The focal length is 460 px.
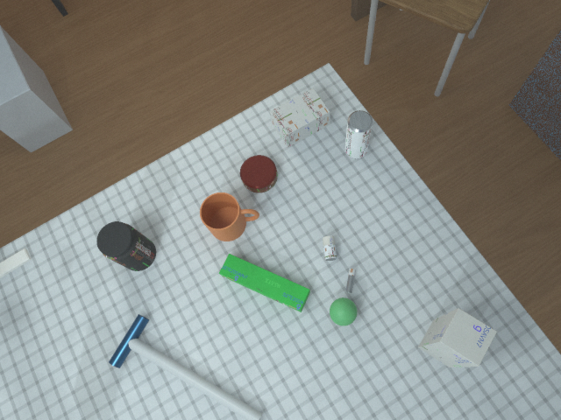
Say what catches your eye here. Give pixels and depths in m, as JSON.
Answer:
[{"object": "ball", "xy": [343, 311], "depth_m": 0.907}, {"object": "box", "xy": [458, 339], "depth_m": 0.742}, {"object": "can", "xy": [259, 173], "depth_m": 1.048}]

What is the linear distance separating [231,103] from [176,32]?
1.797 feet

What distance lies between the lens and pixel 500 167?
201.9cm

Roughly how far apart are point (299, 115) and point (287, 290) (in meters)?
0.404

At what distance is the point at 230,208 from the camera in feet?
3.474

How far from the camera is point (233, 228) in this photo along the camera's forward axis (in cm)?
97.7

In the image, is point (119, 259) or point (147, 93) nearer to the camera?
point (119, 259)

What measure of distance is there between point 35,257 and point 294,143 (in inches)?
25.80

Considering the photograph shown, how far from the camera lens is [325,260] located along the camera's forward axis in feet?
3.253

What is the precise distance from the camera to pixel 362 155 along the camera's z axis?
106.0 centimetres

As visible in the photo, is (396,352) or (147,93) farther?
(147,93)

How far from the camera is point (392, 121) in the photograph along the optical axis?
214.5 cm

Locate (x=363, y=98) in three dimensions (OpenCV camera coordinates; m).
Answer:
(0.400, -0.540, 2.200)

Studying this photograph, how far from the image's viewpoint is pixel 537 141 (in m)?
2.044

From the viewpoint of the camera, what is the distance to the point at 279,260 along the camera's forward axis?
1012 mm

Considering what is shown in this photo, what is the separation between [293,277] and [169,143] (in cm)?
142.4

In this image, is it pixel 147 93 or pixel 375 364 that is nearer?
pixel 375 364

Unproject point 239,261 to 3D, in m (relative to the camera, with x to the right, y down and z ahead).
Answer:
(-0.087, 0.110, 0.982)
